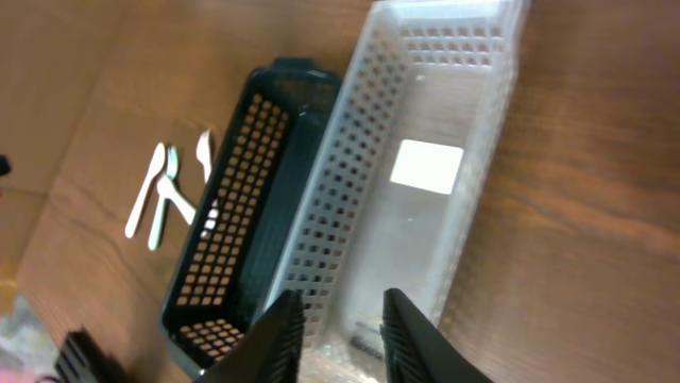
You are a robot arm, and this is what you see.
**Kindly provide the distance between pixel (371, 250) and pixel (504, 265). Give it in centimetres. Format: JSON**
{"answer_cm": 11.9}

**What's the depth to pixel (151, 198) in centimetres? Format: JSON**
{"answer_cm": 56.9}

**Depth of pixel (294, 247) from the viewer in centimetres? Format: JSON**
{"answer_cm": 28.4}

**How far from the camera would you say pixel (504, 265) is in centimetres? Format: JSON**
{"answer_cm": 27.7}

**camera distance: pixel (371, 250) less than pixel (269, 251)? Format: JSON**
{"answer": true}

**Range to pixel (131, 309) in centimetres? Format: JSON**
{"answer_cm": 52.7}

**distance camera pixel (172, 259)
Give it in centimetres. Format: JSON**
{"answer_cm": 50.2}

